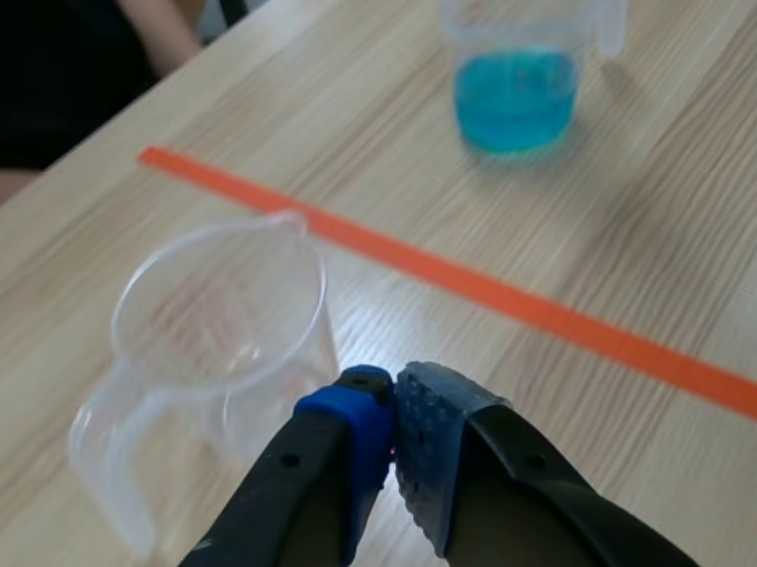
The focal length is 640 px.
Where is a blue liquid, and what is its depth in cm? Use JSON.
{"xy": [513, 98], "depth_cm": 37.5}
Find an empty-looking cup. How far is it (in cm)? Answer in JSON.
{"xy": [221, 329], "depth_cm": 35.4}
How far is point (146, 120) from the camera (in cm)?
52.1
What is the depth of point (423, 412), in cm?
9.2
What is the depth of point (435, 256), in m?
0.375
